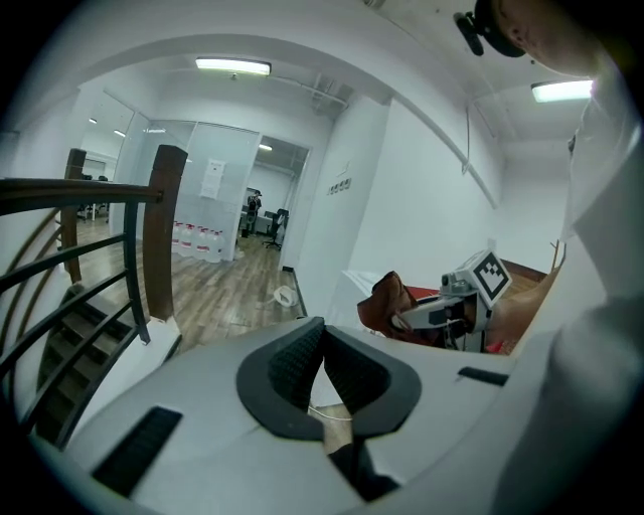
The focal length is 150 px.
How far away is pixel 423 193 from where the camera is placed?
3.406ft

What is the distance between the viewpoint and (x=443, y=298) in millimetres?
192

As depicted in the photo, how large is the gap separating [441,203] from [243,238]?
4932 millimetres

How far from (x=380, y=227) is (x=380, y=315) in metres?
0.887

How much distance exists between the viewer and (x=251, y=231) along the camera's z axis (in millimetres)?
5287

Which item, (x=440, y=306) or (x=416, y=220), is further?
(x=416, y=220)

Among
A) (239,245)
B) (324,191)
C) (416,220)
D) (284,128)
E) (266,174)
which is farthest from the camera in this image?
(266,174)

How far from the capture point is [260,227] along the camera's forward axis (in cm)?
542.0

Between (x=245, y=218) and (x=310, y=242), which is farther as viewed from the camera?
(x=245, y=218)

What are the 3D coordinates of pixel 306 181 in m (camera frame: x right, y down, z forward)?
(-0.294, -1.290, 2.597)

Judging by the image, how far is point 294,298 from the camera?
1.911 m

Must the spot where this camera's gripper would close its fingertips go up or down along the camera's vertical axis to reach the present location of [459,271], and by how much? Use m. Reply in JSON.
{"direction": "up", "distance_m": 0.025}

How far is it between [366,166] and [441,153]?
779 millimetres

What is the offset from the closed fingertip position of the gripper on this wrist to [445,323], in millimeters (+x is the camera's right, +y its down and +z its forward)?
(159, 43, 55)

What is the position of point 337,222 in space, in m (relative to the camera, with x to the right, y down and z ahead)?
(0.130, -0.266, 1.321)

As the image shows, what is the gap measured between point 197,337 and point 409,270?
1801 millimetres

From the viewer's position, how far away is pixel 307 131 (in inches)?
93.57

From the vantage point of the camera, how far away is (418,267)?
1.204 m

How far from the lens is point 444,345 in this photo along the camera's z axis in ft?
0.604

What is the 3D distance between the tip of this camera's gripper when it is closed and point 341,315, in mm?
641

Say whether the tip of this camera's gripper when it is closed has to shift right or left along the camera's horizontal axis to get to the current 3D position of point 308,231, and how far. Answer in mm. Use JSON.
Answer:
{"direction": "left", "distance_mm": 232}

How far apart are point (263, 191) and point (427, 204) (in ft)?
17.720

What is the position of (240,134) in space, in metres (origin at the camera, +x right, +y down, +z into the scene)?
(-1.446, -2.107, 2.104)

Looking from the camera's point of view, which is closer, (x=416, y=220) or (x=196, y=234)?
(x=416, y=220)

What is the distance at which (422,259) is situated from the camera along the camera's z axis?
1196 millimetres

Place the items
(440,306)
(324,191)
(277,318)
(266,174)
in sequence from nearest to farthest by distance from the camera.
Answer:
(440,306) → (277,318) → (324,191) → (266,174)

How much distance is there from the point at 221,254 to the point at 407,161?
9.675 ft
